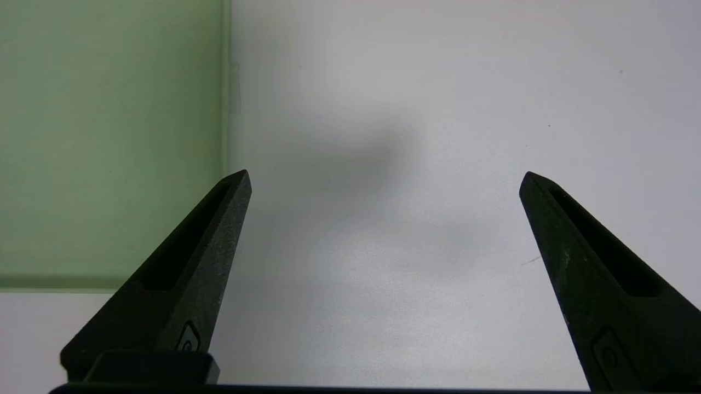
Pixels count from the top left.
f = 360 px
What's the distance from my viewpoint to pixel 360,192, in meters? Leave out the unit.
0.226

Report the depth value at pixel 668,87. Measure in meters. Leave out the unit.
0.233

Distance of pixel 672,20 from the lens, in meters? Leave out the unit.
0.233

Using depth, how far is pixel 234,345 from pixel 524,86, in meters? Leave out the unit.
0.250

